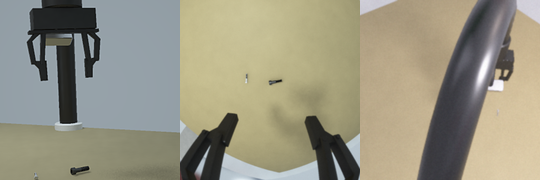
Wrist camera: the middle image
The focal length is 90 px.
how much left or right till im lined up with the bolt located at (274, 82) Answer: Roughly 0.4 cm to the right for the bolt located at (274, 82).
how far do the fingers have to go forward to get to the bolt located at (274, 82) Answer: 15.7 cm forward.
